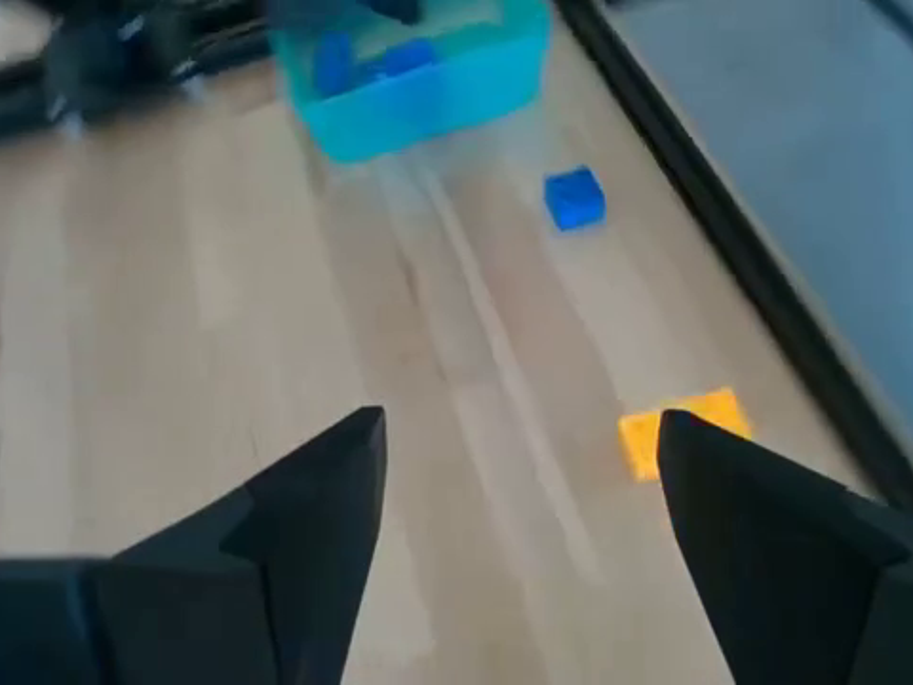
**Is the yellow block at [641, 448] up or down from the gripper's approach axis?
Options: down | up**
down

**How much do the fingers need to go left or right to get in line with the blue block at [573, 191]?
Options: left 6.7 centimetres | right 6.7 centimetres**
right 6.7 centimetres

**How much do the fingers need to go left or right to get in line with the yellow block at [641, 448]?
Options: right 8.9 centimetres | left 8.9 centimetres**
right 8.9 centimetres

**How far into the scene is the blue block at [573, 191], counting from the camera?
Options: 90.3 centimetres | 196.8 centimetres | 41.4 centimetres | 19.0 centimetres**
41.4 centimetres

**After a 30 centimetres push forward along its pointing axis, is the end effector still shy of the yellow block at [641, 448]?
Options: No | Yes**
No

